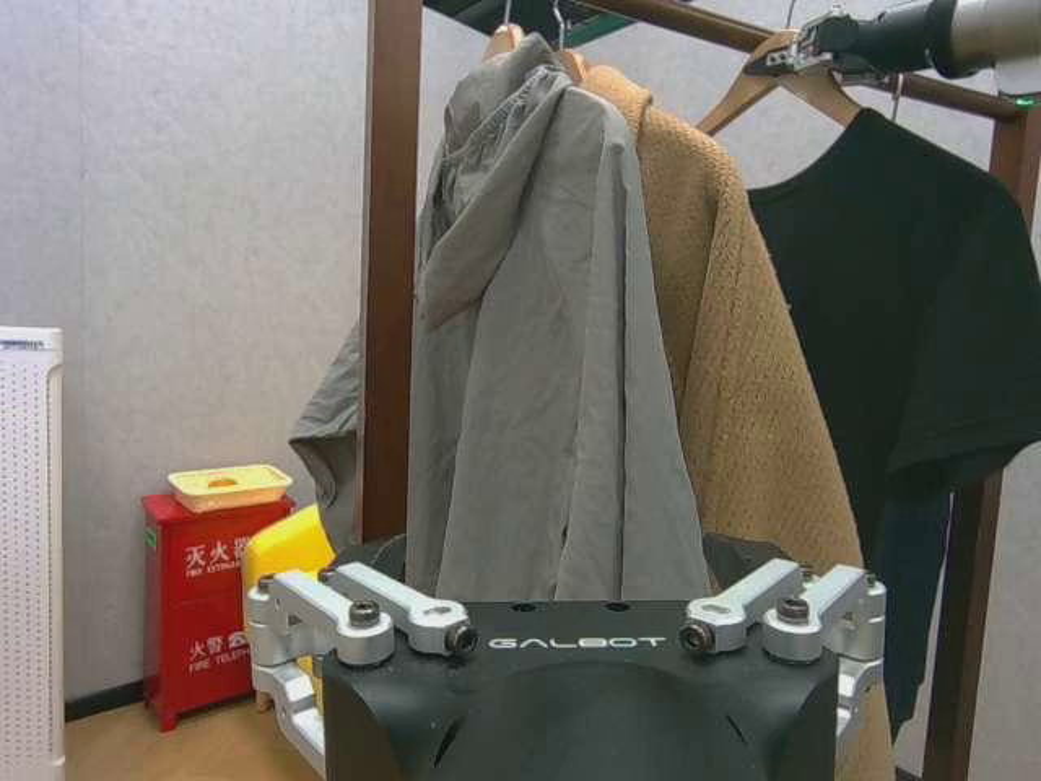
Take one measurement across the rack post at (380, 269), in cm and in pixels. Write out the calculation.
Actual size ≈ 4.5 cm
Opposite edges: (364, 269), (412, 270)
Apparent size = √((412 - 364)² + (270 - 269)²) = 48 px
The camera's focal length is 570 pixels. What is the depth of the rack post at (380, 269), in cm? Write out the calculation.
Distance = focal length × actual size / apparent size = 570 × 4.5 / 48 = 53.4 cm
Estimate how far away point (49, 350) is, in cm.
107.5
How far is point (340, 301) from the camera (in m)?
1.779
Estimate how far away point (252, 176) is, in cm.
158.4
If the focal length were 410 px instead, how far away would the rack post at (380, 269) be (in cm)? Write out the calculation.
Distance = focal length × actual size / apparent size = 410 × 4.5 / 48 = 38.4 cm
